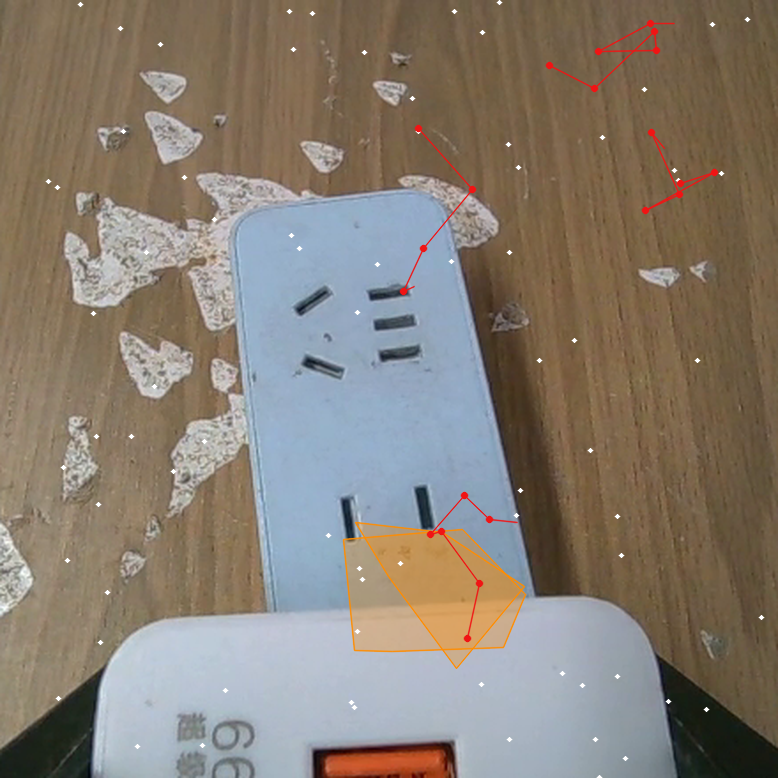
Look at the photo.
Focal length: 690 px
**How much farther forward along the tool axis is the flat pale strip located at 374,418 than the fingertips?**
approximately 3.9 cm

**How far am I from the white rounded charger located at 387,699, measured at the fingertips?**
approximately 3.6 cm

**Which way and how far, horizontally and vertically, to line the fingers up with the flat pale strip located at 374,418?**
left: 0.1 cm, up: 1.9 cm

